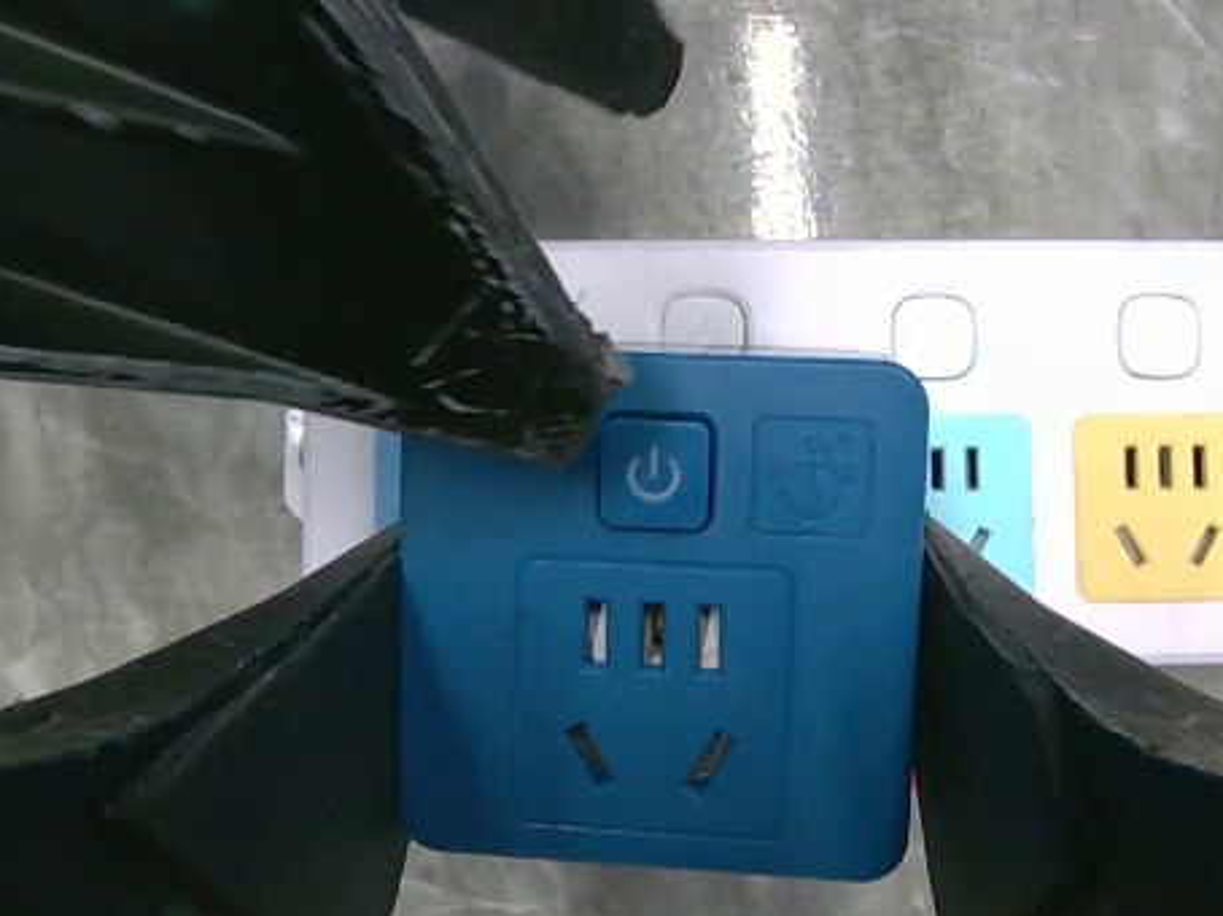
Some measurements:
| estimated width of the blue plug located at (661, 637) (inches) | 2.2 |
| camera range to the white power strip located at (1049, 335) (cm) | 19.3 |
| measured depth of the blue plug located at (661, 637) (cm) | 11.8 |
